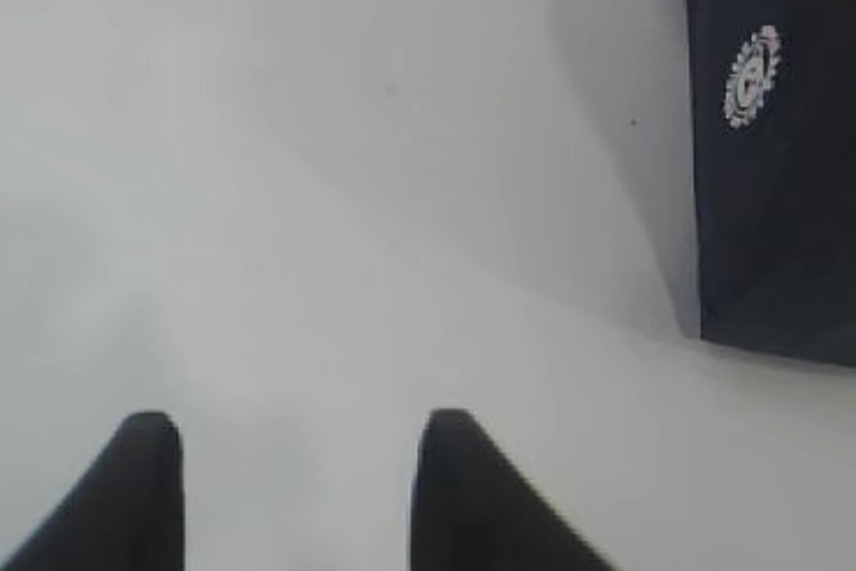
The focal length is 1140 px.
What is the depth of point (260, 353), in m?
0.402
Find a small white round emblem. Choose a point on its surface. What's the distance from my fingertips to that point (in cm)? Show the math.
Where the fingertips would meet: pixel (300, 528), depth ≈ 12.0 cm
Small white round emblem: pixel (755, 68), depth ≈ 36.8 cm
Forward = object depth - fingertip depth = 36.8 - 12.0 = 24.8 cm
Right of the fingertips ≈ 15.1 cm
Down from the fingertips ≈ -7.5 cm
Distance = sqrt(forward^2 + right^2 + down^2) = sqrt(24.8^2 + 15.1^2 + (-7.5)^2) = 30.0 cm
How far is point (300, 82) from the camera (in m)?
0.480
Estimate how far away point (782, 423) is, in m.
0.377
